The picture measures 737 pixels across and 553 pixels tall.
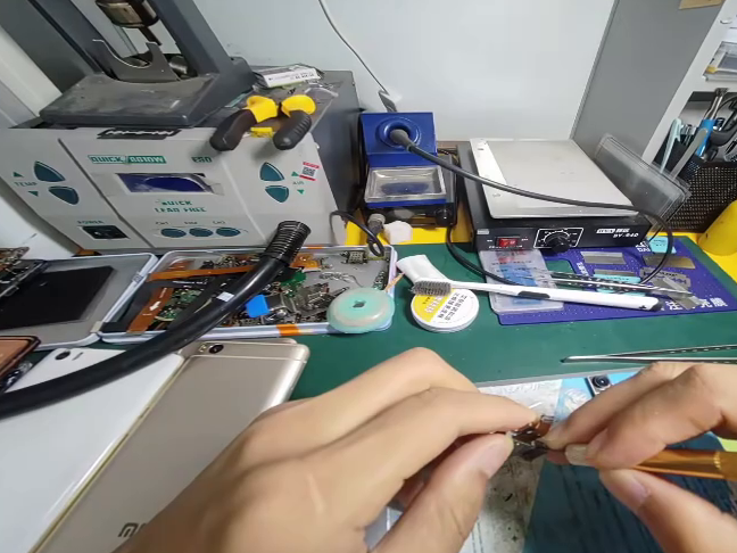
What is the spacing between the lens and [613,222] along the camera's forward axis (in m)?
0.27

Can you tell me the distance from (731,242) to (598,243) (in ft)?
0.40

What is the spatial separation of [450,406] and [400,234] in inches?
9.97

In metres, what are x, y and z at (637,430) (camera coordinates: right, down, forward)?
(0.072, 0.056, 0.090)

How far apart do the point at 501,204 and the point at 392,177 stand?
0.12m

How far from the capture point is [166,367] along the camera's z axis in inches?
10.69

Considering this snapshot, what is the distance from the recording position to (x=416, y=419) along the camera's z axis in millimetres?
107

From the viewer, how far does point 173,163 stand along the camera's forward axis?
0.884 feet

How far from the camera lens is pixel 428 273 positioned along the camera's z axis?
29.9 centimetres

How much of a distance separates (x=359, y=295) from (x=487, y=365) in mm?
107

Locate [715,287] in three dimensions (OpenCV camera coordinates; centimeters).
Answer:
(28.6, 1.7, 24.1)

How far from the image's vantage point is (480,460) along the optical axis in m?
0.12

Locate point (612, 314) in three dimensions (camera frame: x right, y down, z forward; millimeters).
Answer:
(181, 41, 243)

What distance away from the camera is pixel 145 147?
0.868ft

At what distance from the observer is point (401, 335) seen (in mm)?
272

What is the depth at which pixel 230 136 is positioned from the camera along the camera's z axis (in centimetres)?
24.1
